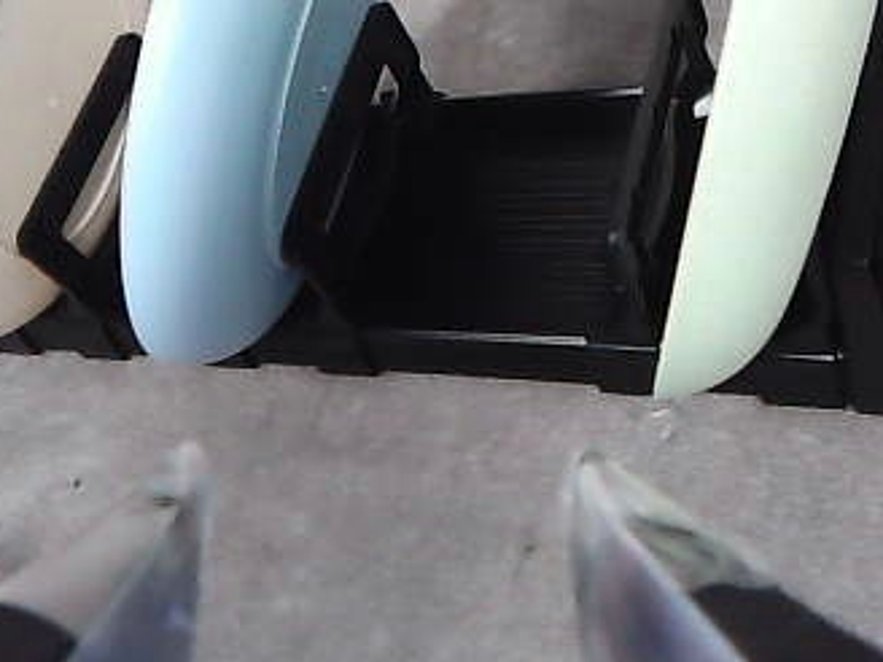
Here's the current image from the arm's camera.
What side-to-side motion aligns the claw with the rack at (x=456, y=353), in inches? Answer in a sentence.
The off-center distance of the rack at (x=456, y=353) from the gripper centerline is 1 in to the right.
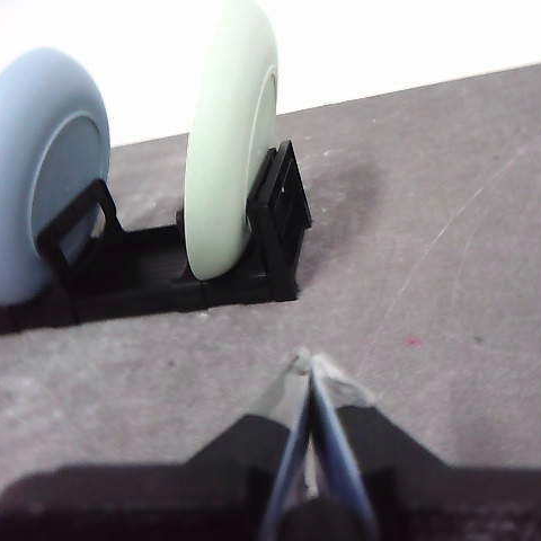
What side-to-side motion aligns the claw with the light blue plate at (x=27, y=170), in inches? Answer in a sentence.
The off-center distance of the light blue plate at (x=27, y=170) from the gripper centerline is 7 in to the left.
